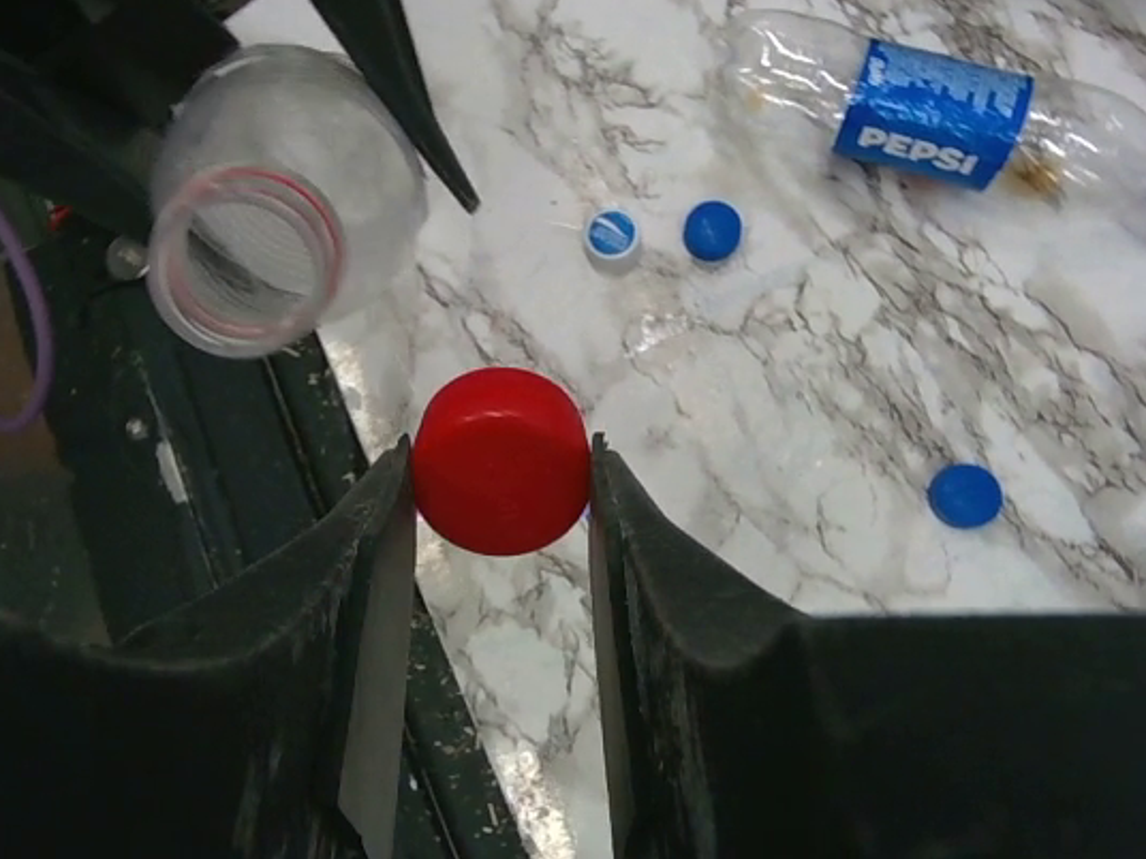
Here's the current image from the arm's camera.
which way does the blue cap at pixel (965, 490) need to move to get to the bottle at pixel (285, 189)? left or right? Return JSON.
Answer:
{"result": "left"}
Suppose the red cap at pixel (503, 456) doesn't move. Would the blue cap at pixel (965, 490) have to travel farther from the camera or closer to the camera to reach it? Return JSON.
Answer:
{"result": "closer"}
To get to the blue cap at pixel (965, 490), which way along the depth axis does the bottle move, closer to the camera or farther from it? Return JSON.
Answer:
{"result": "farther"}
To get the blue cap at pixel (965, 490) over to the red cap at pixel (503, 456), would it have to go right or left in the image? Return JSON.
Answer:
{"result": "left"}
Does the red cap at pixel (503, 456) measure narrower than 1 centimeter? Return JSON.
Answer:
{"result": false}
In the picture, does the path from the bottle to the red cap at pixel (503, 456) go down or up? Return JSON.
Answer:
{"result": "down"}
